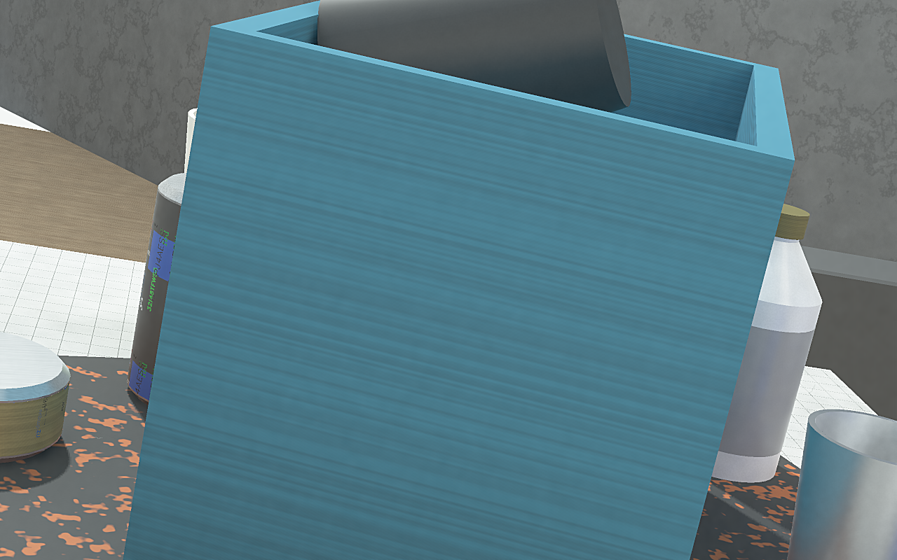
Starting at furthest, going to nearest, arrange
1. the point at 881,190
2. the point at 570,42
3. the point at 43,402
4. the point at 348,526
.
the point at 881,190
the point at 43,402
the point at 570,42
the point at 348,526

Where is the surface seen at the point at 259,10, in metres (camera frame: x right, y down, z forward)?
(-0.505, -0.723, 4.372)

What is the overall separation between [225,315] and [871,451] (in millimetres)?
326

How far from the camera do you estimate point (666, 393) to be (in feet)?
1.820

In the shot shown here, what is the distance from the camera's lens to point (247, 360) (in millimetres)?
579

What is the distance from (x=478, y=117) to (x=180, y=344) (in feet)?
0.446

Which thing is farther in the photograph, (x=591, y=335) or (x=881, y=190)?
(x=881, y=190)

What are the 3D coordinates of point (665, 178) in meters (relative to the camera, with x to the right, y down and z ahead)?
(0.071, -0.034, 0.538)

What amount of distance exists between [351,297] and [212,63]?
0.305 feet

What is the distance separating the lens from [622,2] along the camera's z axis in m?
3.515

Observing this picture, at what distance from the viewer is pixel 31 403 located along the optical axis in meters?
0.707

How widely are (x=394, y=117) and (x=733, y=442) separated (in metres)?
0.389

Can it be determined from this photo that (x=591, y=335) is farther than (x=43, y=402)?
No

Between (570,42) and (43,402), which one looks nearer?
(570,42)

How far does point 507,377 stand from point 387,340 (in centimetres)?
4.4

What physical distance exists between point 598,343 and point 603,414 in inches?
0.99

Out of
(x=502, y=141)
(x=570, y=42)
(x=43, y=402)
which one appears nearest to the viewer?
(x=502, y=141)

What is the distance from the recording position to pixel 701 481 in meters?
0.559

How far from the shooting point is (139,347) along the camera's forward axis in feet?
2.646

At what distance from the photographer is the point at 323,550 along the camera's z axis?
59.0 centimetres

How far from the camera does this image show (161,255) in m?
0.789

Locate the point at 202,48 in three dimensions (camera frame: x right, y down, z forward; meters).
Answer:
(-0.684, -0.645, 4.553)

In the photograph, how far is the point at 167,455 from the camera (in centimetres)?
59.3
